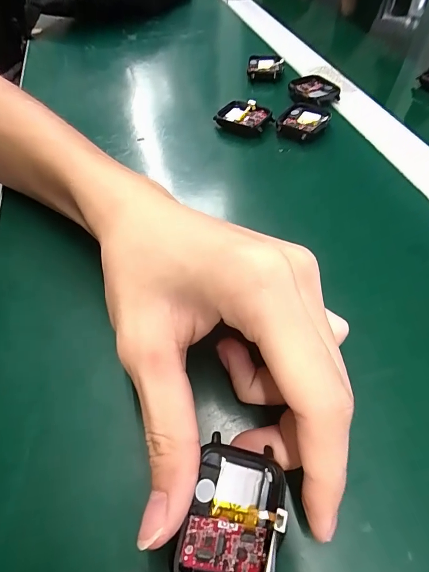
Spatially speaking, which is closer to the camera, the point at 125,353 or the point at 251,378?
the point at 125,353

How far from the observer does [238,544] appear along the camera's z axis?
0.383 ft

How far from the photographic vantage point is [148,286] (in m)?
0.13

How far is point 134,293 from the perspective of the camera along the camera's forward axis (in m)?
0.13

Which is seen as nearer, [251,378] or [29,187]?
[251,378]

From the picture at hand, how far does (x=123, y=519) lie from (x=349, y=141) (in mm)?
300

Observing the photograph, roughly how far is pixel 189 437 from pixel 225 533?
3.7 centimetres

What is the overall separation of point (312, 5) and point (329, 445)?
242.8 centimetres

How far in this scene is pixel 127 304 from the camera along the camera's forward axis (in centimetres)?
13.2

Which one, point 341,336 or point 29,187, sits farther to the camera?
point 29,187

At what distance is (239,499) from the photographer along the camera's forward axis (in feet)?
0.40

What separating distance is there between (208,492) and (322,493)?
0.04 metres

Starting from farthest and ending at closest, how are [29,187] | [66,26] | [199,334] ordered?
[66,26]
[29,187]
[199,334]

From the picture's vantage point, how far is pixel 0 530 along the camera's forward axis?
0.13 m

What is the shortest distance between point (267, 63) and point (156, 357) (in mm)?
369

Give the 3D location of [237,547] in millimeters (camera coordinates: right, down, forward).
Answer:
(8, 91, 116)

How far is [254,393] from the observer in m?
0.15

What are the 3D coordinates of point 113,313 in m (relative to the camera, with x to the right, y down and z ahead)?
(-0.042, 0.012, 0.138)

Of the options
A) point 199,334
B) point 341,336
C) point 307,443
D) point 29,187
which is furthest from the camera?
point 29,187

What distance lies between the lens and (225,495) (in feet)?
0.40

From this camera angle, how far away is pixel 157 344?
12.4cm

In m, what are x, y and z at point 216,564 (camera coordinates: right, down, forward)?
(0.001, 0.094, 0.113)

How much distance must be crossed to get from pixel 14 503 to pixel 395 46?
59.87 inches
